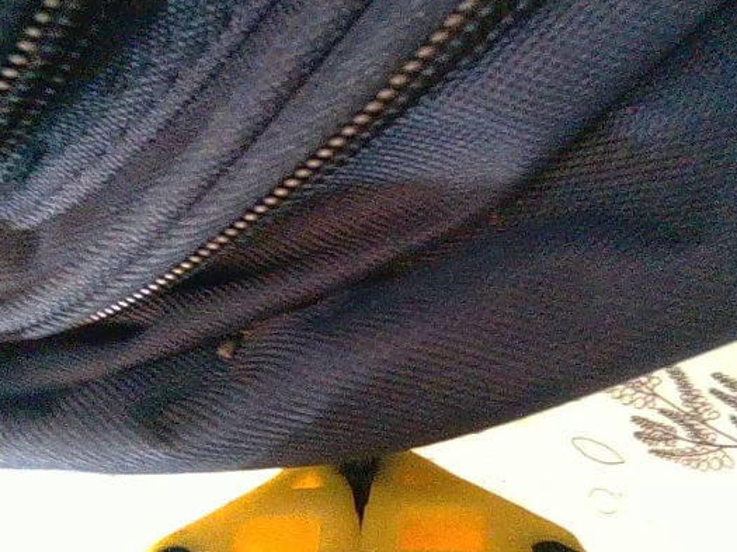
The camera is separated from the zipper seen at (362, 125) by 7.4 centimetres.
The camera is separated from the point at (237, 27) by 7.3 centimetres.
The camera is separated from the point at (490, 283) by 7.6 centimetres.
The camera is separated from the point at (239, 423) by 7.9 centimetres.
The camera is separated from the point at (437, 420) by 7.6 centimetres.
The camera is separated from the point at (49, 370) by 9.4 centimetres.
